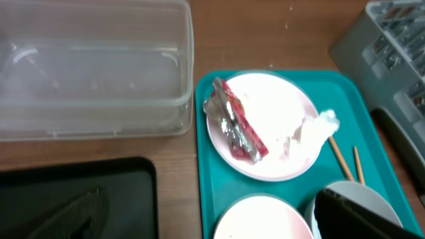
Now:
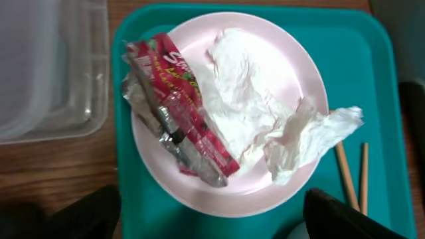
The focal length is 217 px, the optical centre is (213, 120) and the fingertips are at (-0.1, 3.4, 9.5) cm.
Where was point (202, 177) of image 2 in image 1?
[248, 151]
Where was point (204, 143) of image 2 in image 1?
[248, 131]
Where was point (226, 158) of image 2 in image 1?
[260, 143]
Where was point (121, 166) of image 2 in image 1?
[199, 151]
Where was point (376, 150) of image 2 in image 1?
[364, 151]
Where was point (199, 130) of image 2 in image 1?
[244, 124]
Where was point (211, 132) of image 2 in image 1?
[250, 127]
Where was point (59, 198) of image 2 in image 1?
[163, 170]
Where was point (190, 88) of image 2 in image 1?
[238, 104]
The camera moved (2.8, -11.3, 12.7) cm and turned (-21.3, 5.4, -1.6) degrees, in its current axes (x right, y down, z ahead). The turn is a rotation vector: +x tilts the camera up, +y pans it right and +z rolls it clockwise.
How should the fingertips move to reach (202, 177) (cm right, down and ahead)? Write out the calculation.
Same point in image 1: (248, 151)
Lens distortion: small
With the camera's turn undone = (248, 151) rotated by (21.3, -5.4, 1.6) degrees = (228, 70)
Shift in y = 70 − 177 = -107 px
Pixels from centre = 70 − 120 = -50 px
Depth = (focal length × move down − pixels from centre × move ahead) ÷ shift = (217 × (-11.3) − (-50) × 12.7) ÷ (-107) = (-2452.1 − (-635)) ÷ (-107) = -1817.1 ÷ (-107) = 17.0 cm
Right of the camera = (x − centre x) × depth ÷ focal length = (202 − 213) × 17.0 ÷ 217 = -0.9 cm
Down from the camera = (y − centre y) × depth ÷ focal length = (177 − 120) × 17.0 ÷ 217 = 4.5 cm
Offset = (right, down, depth) − fingertips = (-0.9, 4.5, 17.0) − (-0.1, 3.4, 9.5) = (-0.8, 1.1, 7.5) cm
Between the fingers? no
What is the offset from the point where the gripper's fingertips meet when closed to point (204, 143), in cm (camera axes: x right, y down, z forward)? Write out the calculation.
Same point in image 1: (248, 131)
Lens distortion: small
With the camera's turn undone = (248, 131) rotated by (21.3, -5.4, 1.6) degrees = (229, 49)
Shift in y = 49 − 143 = -94 px
Pixels from centre = 49 − 120 = -71 px
Depth = (focal length × move down − pixels from centre × move ahead) ÷ shift = (217 × (-11.3) − (-71) × 12.7) ÷ (-94) = (-2452.1 − (-901.7)) ÷ (-94) = -1550.4 ÷ (-94) = 16.5 cm
Right of the camera = (x − centre x) × depth ÷ focal length = (204 − 213) × 16.5 ÷ 217 = -0.7 cm
Down from the camera = (y − centre y) × depth ÷ focal length = (143 − 120) × 16.5 ÷ 217 = 1.7 cm
Offset = (right, down, depth) − fingertips = (-0.7, 1.7, 16.5) − (-0.1, 3.4, 9.5) = (-0.6, -1.7, 7.0) cm
Between the fingers? no
